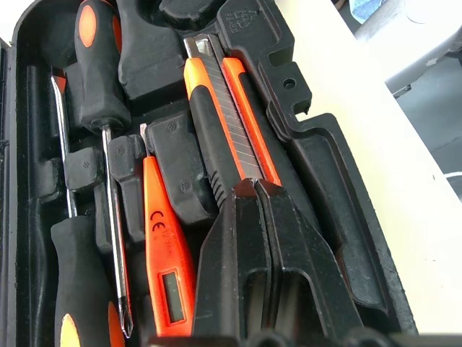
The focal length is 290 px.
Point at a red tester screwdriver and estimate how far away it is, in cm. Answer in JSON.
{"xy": [162, 245], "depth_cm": 10.9}
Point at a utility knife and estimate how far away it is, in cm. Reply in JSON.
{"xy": [224, 109], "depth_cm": 11.9}
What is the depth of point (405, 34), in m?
0.291
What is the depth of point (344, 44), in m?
0.146
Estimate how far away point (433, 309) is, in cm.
10.2
